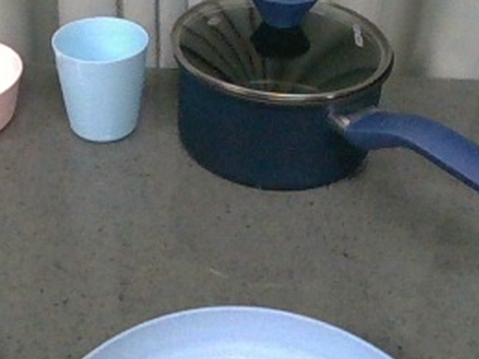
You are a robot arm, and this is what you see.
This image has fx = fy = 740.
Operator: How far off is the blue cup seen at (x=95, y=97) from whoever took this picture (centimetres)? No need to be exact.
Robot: 59 cm
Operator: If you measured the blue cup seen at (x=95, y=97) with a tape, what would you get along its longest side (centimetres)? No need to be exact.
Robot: 11 cm
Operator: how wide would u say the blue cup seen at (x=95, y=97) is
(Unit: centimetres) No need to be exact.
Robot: 7 cm
